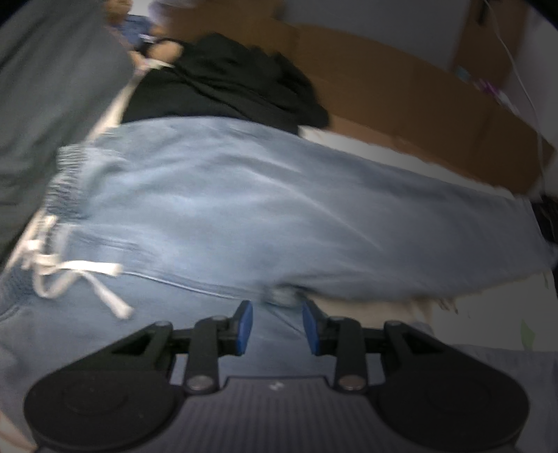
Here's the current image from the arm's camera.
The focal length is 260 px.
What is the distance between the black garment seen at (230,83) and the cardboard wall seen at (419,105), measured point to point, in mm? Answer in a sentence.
It comes to 435 mm.
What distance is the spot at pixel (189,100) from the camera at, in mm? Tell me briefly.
Roughly 331 mm.
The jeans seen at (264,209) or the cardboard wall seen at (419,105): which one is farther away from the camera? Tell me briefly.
Probably the cardboard wall.
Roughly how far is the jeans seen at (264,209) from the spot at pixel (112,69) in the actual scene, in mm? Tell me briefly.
roughly 343 mm
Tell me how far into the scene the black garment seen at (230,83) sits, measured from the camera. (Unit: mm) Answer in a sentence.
That's 378 mm.
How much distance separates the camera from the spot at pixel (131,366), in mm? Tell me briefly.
61 mm, roughly.
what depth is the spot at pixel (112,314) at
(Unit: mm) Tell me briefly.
183 mm.
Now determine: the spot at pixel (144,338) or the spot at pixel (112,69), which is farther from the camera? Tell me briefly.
Probably the spot at pixel (112,69).
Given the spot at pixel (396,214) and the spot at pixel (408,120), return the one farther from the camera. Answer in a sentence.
The spot at pixel (408,120) is farther.
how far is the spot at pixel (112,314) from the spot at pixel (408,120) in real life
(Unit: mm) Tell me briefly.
About 679 mm, straight-line.
